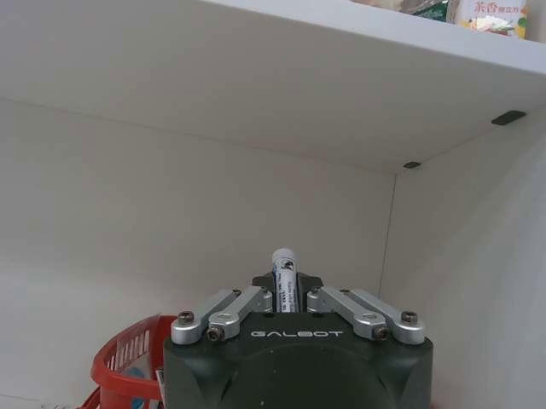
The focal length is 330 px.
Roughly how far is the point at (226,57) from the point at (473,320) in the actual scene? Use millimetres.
247
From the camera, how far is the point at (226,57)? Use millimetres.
219
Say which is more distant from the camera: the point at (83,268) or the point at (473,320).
point at (83,268)
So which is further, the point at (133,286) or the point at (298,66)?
point at (133,286)
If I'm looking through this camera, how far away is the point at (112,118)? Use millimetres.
387
